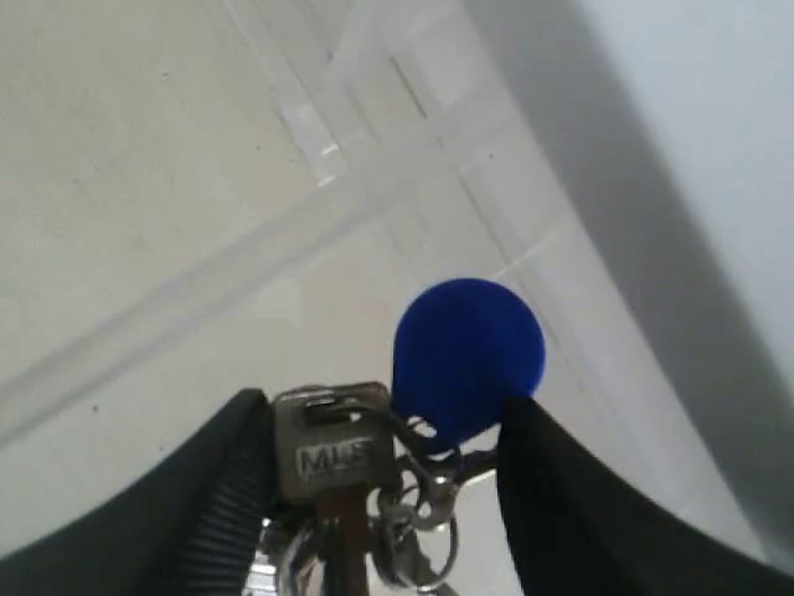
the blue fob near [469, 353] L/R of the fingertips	right
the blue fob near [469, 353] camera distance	119 mm
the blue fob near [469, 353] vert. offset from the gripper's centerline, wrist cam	up by 15 mm
